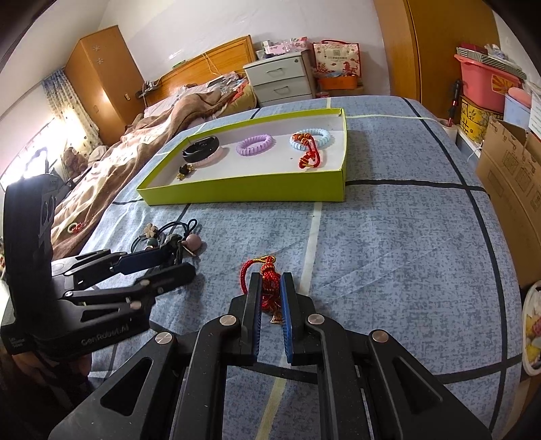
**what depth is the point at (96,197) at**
approximately 22.2 in

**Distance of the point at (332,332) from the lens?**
approximately 2.6 in

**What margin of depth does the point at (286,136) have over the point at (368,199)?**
approximately 4.4 in

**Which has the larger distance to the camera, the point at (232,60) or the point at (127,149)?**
the point at (232,60)

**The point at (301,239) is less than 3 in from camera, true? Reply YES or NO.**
NO

